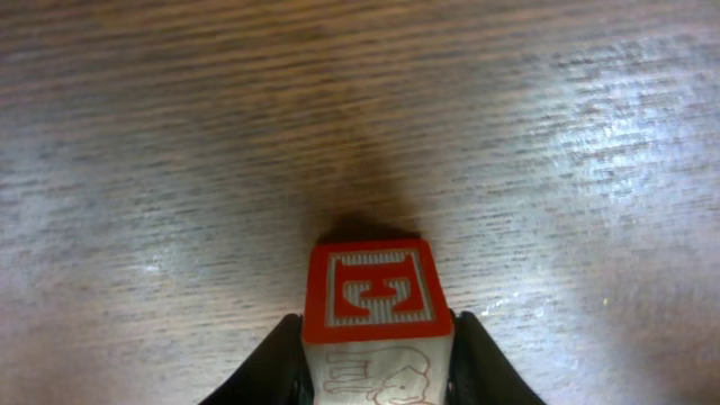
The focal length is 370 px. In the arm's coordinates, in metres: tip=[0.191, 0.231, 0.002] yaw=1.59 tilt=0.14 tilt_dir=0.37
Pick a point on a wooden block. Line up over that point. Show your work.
Wooden block: pixel (378, 321)
Spot straight below the gripper: (354, 296)
Error right in the image ≈ 0.003 m
Error up in the image ≈ 0.020 m (measured in the arm's xy plane; from this camera angle, the point appears below the landing spot)
Image right, in the arm's axes = (cos(yaw), sin(yaw)) = (cos(1.59), sin(1.59)) = (-0.019, 1.000)
Image up, in the arm's axes = (-sin(yaw), cos(yaw)) = (-1.000, -0.019)
Move = error right × image right + error up × image up = 0.003 × (-0.019, 1.000) + 0.020 × (-1.000, -0.019) = (-0.020, 0.003) m
Goal = tip + move = (0.191, 0.231) + (-0.020, 0.003) = (0.171, 0.234) m
Distance to move = √((-0.020)² + 0.003²) = 0.02022 m
Lined up to begin with (within 0.02 m)? 0.02022 ≥ 0.02, so no
